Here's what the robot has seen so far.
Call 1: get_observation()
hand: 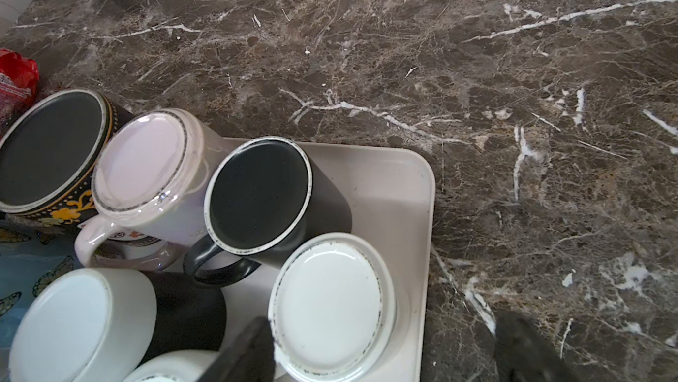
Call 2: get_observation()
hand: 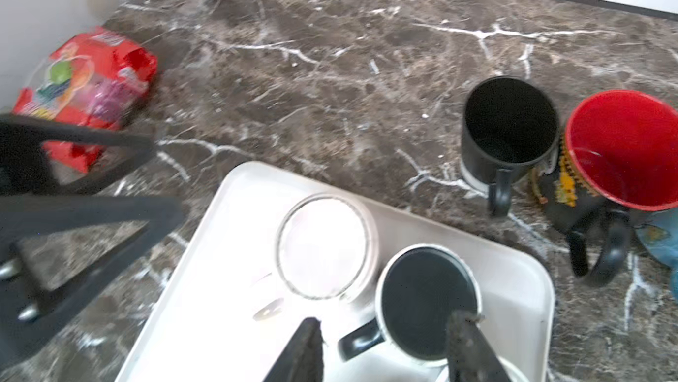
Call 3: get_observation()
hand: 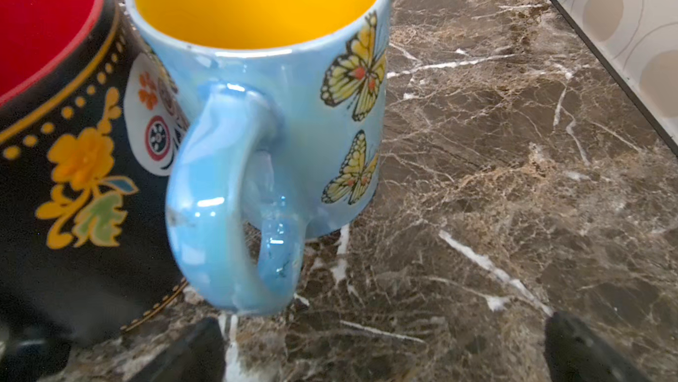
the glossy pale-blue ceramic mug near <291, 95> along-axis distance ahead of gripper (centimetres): 2
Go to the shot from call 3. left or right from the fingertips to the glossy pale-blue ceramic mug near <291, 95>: left
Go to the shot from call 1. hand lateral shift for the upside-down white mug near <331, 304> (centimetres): left by 3
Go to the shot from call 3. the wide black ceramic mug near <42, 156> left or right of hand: left
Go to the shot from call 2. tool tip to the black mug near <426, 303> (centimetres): 17
